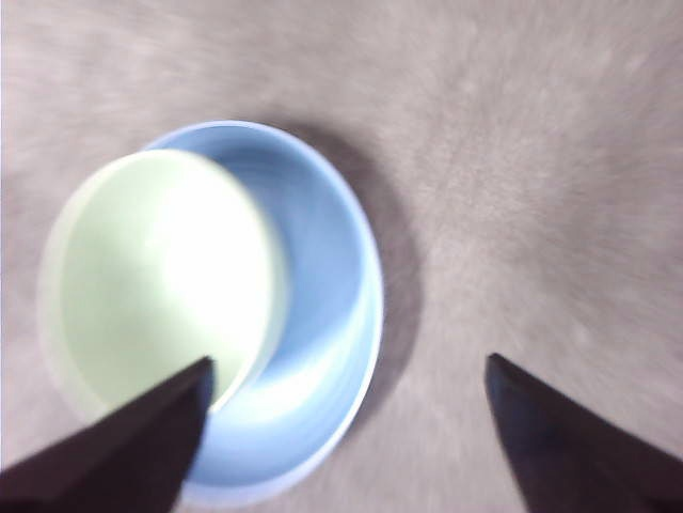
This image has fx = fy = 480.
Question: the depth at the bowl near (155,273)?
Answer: about 265 millimetres

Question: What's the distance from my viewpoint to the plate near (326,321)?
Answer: about 238 millimetres

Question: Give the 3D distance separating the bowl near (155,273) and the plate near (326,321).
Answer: about 101 millimetres

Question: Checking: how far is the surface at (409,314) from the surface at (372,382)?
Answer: about 38 millimetres

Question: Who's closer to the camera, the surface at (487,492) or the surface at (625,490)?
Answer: the surface at (625,490)

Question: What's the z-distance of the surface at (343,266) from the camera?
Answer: about 233 millimetres

